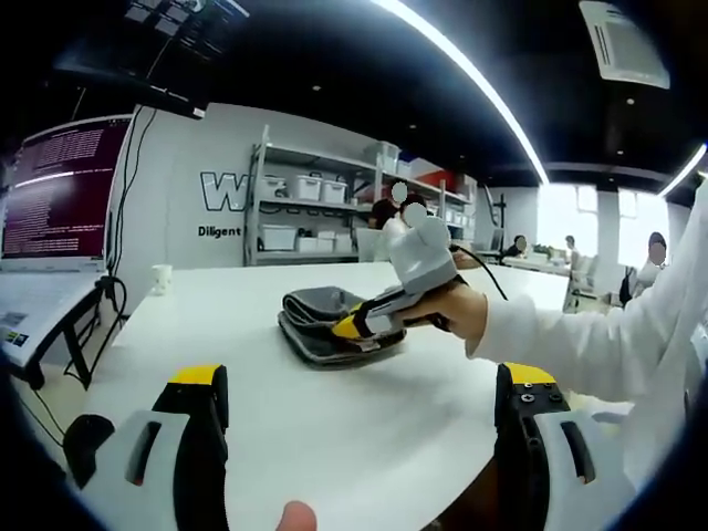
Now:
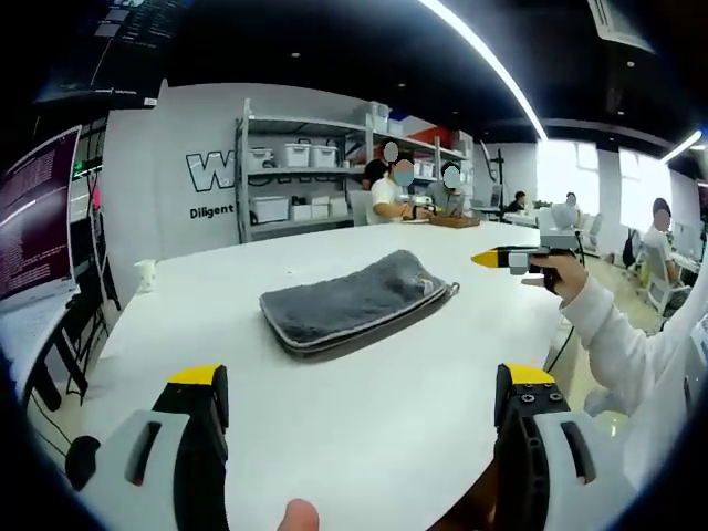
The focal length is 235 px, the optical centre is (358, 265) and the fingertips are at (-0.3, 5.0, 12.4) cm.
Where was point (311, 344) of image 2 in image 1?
[327, 358]
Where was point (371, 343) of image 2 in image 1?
[383, 359]
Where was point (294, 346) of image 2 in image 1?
[311, 358]
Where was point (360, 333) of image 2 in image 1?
[374, 350]
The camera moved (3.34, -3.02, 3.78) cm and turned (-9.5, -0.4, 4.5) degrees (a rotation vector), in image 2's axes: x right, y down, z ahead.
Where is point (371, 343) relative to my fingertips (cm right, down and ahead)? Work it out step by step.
In image 1: (383, 359)
Lens distortion: too large to triangulate
Estimated depth ~ 31.5 cm
Right of the camera ~ 1.7 cm
Down from the camera ~ 11.0 cm
From the fingertips = (right, down, depth) - fingertips = (1.7, 11.0, 31.5) - (-0.3, 5.0, 12.4) = (2.0, 6.0, 19.1) cm
Is that point where the fingertips would close? no
